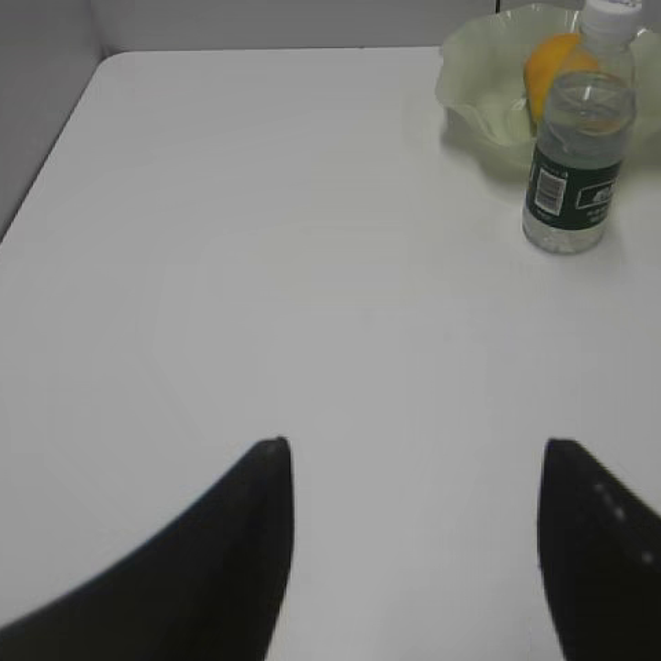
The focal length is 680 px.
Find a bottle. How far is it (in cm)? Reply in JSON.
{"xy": [584, 134], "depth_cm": 41.3}
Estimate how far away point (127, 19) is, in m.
0.661
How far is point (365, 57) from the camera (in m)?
0.675
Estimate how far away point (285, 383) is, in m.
0.412
